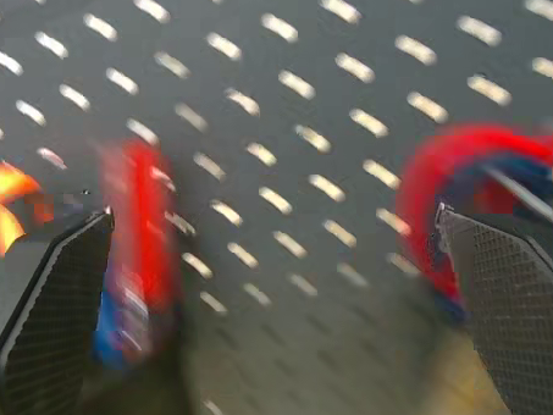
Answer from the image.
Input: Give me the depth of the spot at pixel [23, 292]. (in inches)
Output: ~2.6 inches.
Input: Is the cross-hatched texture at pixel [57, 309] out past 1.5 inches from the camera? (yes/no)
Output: Yes.
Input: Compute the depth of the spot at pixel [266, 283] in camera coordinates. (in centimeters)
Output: ~23.3 centimeters.
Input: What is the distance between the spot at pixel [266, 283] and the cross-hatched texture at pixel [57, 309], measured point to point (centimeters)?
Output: ~16.5 centimeters.
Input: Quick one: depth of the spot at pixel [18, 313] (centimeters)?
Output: ~6.3 centimeters.
